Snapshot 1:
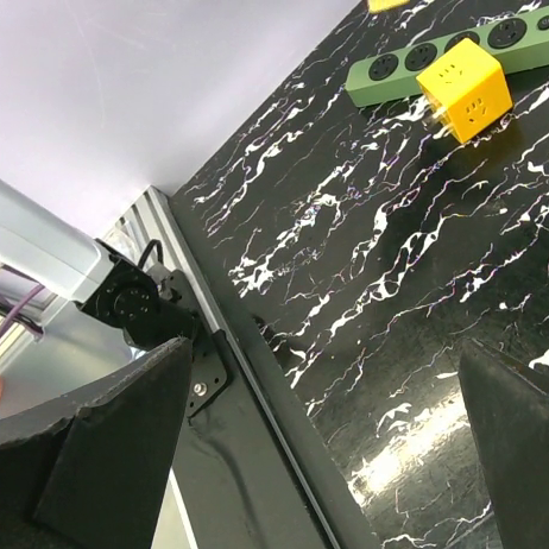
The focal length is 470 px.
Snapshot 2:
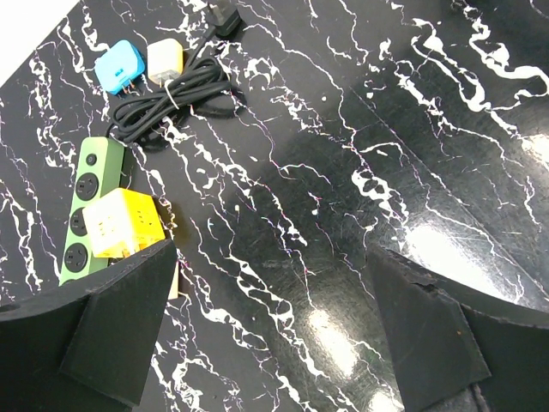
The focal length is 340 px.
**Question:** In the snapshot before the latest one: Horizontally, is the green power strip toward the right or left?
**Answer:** right

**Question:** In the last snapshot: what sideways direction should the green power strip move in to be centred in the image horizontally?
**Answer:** right

